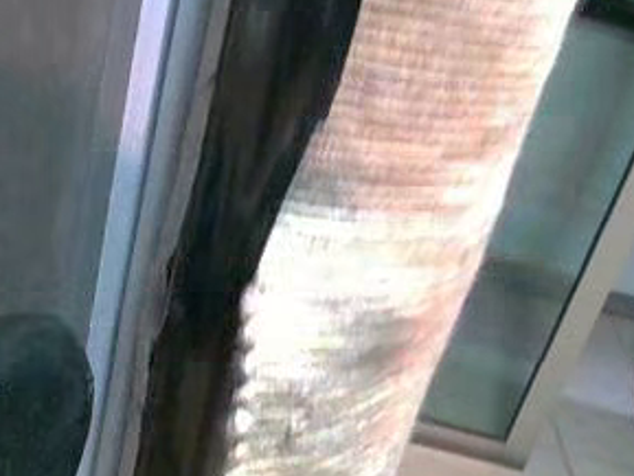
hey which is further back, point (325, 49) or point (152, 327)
point (152, 327)
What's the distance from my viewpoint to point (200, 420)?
around 4.3 in
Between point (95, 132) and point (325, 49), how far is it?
around 1.1 in
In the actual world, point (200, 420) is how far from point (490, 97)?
around 2.0 in
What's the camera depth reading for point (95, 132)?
around 3.9 in
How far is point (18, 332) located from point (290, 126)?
around 1.4 in
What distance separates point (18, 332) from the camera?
around 3.5 in
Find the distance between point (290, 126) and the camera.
around 3.6 in
